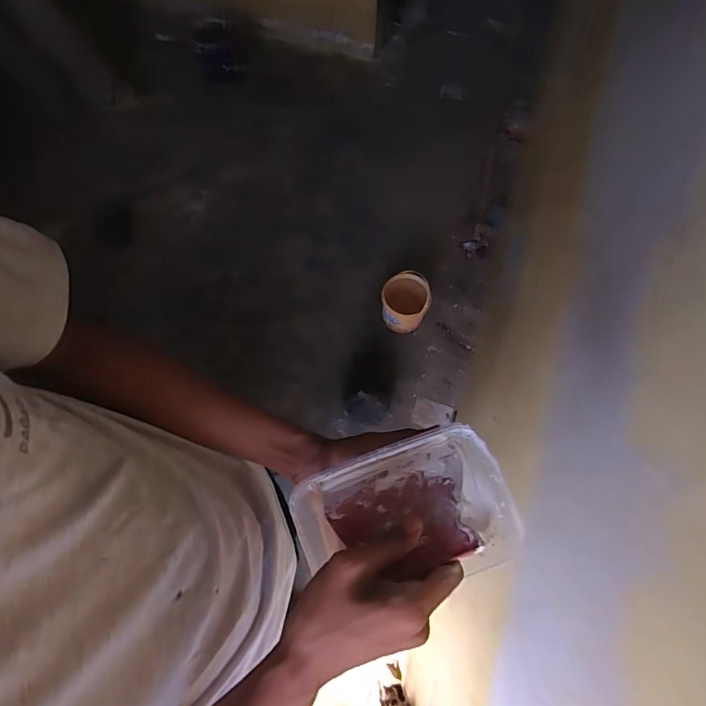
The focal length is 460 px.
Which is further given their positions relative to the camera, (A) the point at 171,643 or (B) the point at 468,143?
(B) the point at 468,143

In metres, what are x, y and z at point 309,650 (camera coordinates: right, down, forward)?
(-0.028, 0.193, 0.296)

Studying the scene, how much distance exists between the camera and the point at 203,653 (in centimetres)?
32.3

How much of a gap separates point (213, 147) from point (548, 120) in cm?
126.7

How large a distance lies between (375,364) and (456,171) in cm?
87.9

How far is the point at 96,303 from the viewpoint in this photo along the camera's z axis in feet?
4.751

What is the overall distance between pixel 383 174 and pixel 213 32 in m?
0.826

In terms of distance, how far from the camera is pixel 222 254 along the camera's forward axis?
1.576 m

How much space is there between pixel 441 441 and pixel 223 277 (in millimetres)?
1327

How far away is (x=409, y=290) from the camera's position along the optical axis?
1494 mm

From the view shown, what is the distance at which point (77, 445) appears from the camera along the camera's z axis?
29.3cm

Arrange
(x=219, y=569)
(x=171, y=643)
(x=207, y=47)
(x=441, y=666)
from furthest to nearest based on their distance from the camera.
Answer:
(x=207, y=47), (x=441, y=666), (x=219, y=569), (x=171, y=643)

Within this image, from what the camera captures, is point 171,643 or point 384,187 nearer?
point 171,643

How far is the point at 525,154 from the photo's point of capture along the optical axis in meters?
1.758

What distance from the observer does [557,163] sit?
1617 mm

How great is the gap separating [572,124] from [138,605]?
1878 millimetres

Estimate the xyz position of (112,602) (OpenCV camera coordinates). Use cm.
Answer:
(-14.0, 14.6, 26.6)

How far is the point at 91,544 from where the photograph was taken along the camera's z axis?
0.268 meters

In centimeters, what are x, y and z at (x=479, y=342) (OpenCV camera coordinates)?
(42.8, -3.6, 155.0)

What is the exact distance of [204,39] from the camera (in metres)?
1.723

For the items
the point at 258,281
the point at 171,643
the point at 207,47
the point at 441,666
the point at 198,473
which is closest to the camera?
the point at 171,643

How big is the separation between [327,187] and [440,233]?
494 millimetres

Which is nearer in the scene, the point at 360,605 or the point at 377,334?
the point at 360,605
